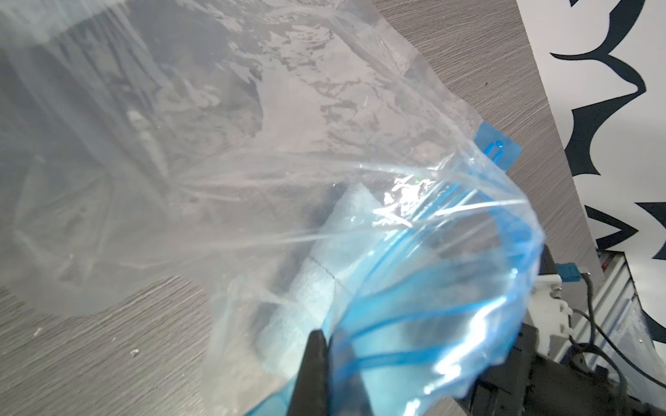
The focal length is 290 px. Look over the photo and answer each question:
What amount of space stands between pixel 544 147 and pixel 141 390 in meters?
0.550

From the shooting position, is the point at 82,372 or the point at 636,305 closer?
the point at 82,372

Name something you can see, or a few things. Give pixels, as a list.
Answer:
- clear crinkly plastic vacuum bag (172,119)

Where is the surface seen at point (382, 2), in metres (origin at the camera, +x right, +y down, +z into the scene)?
(0.055, -0.213, 0.303)

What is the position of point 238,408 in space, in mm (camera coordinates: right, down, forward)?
(-70, 137, 217)

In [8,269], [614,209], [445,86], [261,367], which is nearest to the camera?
[8,269]

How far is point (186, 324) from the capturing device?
206 millimetres

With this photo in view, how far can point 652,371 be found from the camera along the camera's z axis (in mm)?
549

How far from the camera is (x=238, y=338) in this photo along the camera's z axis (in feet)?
0.715

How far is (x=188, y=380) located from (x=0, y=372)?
0.329ft

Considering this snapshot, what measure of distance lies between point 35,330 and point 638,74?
2.311 feet

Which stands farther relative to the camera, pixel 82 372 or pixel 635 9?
pixel 635 9

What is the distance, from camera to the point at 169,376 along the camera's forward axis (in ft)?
0.657

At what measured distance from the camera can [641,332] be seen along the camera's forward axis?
0.540 metres

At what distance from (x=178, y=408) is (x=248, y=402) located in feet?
0.154

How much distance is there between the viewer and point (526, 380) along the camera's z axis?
0.192 m

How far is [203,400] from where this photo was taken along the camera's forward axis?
0.688 ft

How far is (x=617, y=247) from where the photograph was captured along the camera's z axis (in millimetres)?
534
